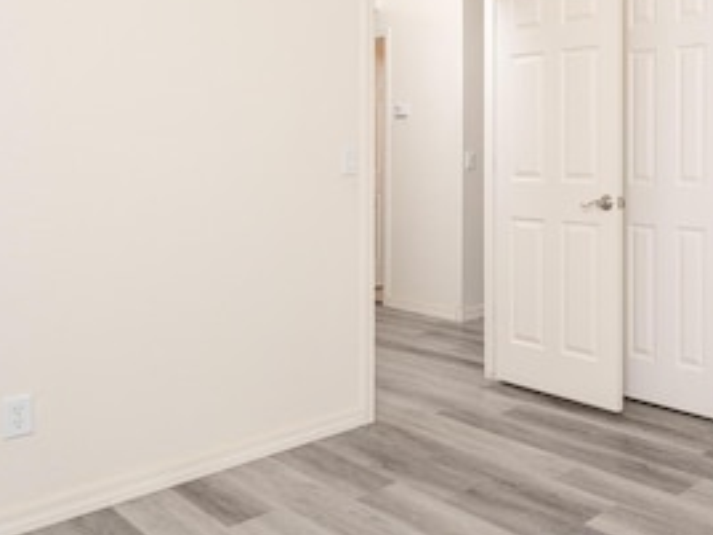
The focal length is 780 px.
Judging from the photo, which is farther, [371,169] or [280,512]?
[371,169]

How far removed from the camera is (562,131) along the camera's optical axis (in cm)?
347

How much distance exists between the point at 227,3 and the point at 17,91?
765mm

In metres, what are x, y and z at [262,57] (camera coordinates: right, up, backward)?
(-0.34, 0.81, -3.06)

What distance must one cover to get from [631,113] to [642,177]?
30 centimetres

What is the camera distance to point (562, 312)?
356 cm

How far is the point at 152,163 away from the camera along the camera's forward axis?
2.87 metres

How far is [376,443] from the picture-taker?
3.26 meters

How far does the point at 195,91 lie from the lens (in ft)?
9.61

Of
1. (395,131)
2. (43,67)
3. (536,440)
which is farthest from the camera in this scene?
(395,131)

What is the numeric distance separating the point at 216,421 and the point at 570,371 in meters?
1.53

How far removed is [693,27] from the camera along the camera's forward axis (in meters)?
3.04

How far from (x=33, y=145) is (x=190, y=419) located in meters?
1.08

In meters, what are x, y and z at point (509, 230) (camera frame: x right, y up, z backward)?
(0.77, 0.19, -3.81)

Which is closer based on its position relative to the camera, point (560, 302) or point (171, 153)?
point (171, 153)

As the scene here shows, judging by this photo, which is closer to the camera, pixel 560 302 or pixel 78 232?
pixel 78 232

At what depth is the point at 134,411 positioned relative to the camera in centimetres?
294

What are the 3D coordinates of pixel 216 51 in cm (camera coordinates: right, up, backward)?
(-48, 79, -295)

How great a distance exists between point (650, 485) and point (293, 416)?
1.42m

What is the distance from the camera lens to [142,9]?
9.16 ft

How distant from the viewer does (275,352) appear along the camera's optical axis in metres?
3.23

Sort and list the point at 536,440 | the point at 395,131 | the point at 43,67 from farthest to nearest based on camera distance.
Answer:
the point at 395,131 > the point at 536,440 > the point at 43,67

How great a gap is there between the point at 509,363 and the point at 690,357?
3.08 ft
